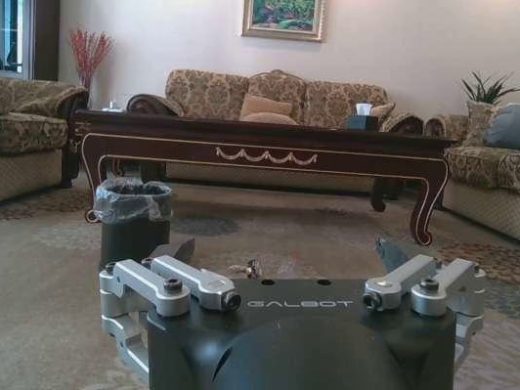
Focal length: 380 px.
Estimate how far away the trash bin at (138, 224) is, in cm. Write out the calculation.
Real size ≈ 20.7 cm
Edge pixels: (102, 224), (169, 224)
Size in the image = 169 − 102 = 67 px
Distance = focal length × real size / size in the image = 380 × 20.7 / 67 = 117.4 cm
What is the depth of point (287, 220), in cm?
210.0
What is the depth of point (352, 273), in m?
1.38
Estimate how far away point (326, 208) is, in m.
2.48
